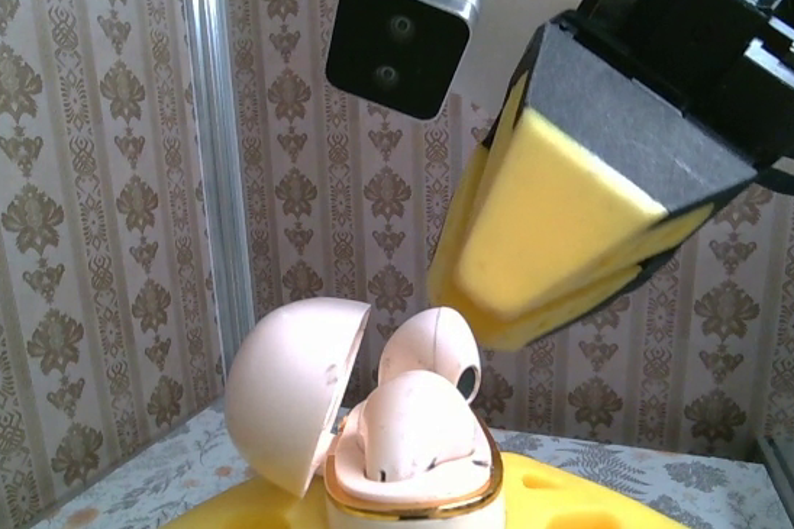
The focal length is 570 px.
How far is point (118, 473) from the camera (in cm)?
64.4
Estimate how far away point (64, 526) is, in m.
0.555
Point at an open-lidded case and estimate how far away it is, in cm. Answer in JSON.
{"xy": [393, 519], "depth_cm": 5.8}
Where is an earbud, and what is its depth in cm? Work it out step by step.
Position in the image: (416, 418)
Edge pixels: (359, 432), (472, 415)
Apparent span = √((472 − 359)² + (432 − 415)²) = 114 px
Real span ≈ 1.4 cm
Distance = focal length × real span ÷ apparent span = 570 × 1.4 ÷ 114 = 7.0 cm
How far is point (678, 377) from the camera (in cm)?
69.1
